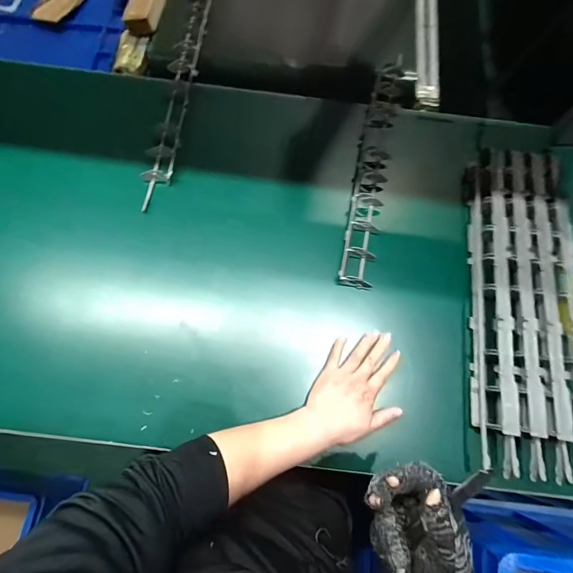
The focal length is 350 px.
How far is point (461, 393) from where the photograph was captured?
0.481 metres

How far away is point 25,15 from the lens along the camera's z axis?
0.749 meters

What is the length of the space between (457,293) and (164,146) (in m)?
0.523

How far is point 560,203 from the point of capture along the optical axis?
20.36 inches

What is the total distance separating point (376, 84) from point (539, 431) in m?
0.585

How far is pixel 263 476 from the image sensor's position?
363 mm

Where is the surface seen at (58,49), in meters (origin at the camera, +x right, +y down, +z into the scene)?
(-0.470, -0.489, 0.716)

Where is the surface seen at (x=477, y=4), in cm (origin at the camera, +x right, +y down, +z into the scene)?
(98.4, -145.0, 176.7)

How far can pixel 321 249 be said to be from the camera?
1.859ft

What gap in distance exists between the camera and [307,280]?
569 mm

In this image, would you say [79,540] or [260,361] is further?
[260,361]

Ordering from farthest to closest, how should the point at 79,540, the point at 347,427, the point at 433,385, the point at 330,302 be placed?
the point at 330,302, the point at 433,385, the point at 347,427, the point at 79,540

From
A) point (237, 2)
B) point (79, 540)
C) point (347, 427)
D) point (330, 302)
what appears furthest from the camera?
point (237, 2)

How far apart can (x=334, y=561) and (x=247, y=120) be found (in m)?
0.651

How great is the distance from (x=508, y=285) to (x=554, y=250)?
3.78 inches

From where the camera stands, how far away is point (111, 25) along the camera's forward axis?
74.0cm

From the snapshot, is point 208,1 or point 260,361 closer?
point 260,361

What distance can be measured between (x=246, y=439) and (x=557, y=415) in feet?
1.239

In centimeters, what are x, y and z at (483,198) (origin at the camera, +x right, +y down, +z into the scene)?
(30.1, -13.4, 52.6)

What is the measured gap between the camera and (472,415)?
18.28 inches

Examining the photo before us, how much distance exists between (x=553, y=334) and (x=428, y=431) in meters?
0.208

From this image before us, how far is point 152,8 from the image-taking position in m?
0.647

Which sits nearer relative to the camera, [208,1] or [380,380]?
[380,380]
